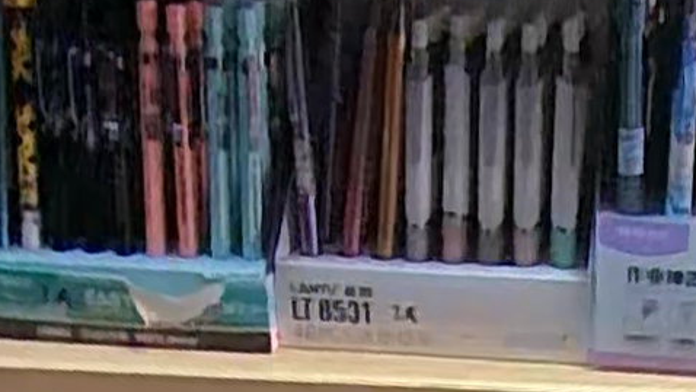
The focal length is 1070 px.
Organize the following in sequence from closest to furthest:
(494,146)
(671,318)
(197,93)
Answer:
1. (671,318)
2. (197,93)
3. (494,146)

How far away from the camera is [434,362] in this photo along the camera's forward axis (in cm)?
46.5

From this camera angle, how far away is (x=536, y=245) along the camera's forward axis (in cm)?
46.7

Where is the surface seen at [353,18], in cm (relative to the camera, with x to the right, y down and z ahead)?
(0.3, -7.2, 44.3)

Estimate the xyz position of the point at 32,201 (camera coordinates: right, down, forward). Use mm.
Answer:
(-141, 3, 510)

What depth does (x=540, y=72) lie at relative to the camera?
0.474 metres

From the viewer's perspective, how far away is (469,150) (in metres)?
0.555

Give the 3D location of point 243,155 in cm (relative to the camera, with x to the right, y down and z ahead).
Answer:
(-4.4, -1.7, 47.9)

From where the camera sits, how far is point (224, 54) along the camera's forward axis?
18.53 inches

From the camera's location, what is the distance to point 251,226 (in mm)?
488

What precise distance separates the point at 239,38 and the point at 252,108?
30 millimetres

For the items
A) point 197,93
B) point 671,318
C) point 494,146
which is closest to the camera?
point 671,318

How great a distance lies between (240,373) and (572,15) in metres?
0.219

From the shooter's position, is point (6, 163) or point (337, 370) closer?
point (337, 370)

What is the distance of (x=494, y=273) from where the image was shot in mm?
455

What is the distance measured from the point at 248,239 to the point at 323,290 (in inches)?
1.73

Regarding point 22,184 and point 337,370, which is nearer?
point 337,370

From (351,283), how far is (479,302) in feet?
0.184

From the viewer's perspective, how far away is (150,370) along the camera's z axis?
48.1 cm

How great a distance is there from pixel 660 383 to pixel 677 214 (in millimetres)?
71

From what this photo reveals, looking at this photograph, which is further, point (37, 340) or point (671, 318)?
point (37, 340)

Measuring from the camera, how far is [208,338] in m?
0.488

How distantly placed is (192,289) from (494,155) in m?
0.168
